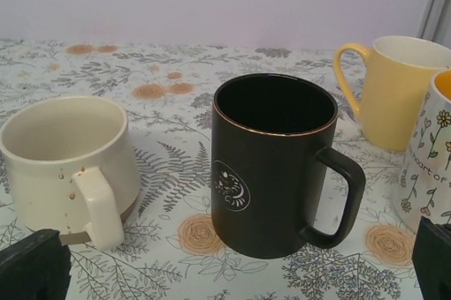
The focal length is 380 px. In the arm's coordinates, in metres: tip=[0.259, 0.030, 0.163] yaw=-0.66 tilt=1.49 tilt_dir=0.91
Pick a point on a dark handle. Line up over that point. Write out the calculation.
Dark handle: at (329, 156)
Spot straight below the gripper: below the picture
Error right in the picture ≈ 0.052 m
Error up in the picture ≈ 0.124 m
Picture right, in the arm's axes = (cos(yaw), sin(yaw)) = (cos(-0.66), sin(-0.66)) = (0.790, -0.613)
Picture up, in the arm's axes = (-sin(yaw), cos(yaw)) = (0.613, 0.790)
Move = error right × picture right + error up × picture up = 0.052 × (0.790, -0.613) + 0.124 × (0.613, 0.790) = (0.117, 0.066) m
Target = tip + move = (0.259, 0.030) + (0.117, 0.066) = (0.376, 0.096) m
Length of the move = √(0.117² + 0.066²) = 0.134 m
Lined up already (within 0.02 m)? 0.134 ≥ 0.02, so no
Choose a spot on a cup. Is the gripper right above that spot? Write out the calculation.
Cup: at (386, 99)
Spot straight below the gripper: below the picture
Error right in the picture ≈ 0.138 m
Error up in the picture ≈ 0.266 m
Picture right, in the arm's axes = (cos(yaw), sin(yaw)) = (cos(-0.66), sin(-0.66)) = (0.790, -0.613)
Picture up, in the arm's axes = (-sin(yaw), cos(yaw)) = (0.613, 0.790)
Move = error right × picture right + error up × picture up = 0.138 × (0.790, -0.613) + 0.266 × (0.613, 0.790) = (0.272, 0.126) m
Target = tip + move = (0.259, 0.030) + (0.272, 0.126) = (0.531, 0.156) m
Length of the move = √(0.272² + 0.126²) = 0.300 m
Lined up (within 0.02 m)? 0.300 ≥ 0.02, so no
